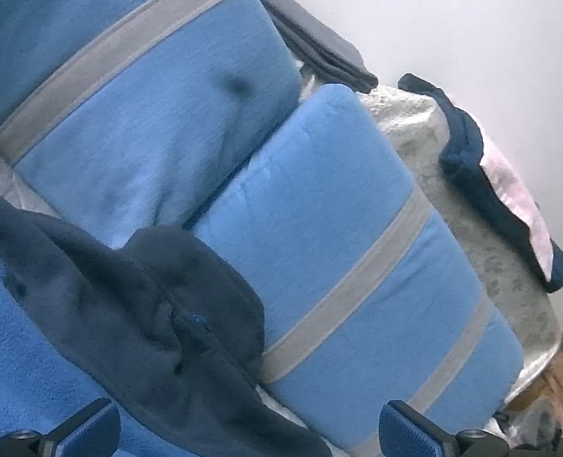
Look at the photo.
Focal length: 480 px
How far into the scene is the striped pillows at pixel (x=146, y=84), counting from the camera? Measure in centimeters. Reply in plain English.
It's roughly 43.9 centimeters from the lens.

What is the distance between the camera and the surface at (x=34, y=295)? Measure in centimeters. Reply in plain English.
Approximately 29.3 centimeters.

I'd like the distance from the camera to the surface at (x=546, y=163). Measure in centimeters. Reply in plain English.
About 94.8 centimeters from the camera.

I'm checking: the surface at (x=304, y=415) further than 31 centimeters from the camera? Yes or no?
Yes

